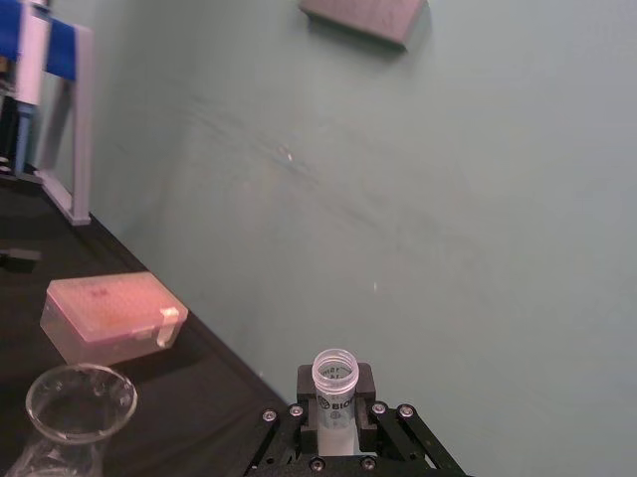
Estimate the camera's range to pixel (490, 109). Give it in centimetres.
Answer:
~65.5 cm
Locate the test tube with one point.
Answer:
(335, 382)
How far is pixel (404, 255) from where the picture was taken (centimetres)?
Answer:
~73.9 cm
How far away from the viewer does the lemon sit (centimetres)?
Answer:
lemon not found
